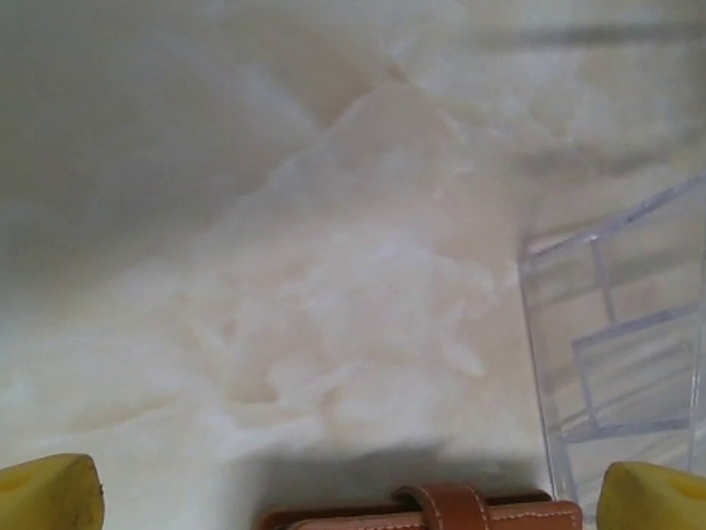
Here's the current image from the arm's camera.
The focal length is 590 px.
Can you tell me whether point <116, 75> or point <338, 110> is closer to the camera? That would be point <116, 75>.
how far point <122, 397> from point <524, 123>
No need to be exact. My estimate is 15 cm.
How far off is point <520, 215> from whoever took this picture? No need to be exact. Point <520, 215> sits about 20 cm away.
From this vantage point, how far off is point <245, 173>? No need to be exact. Somewhere near 15 cm.
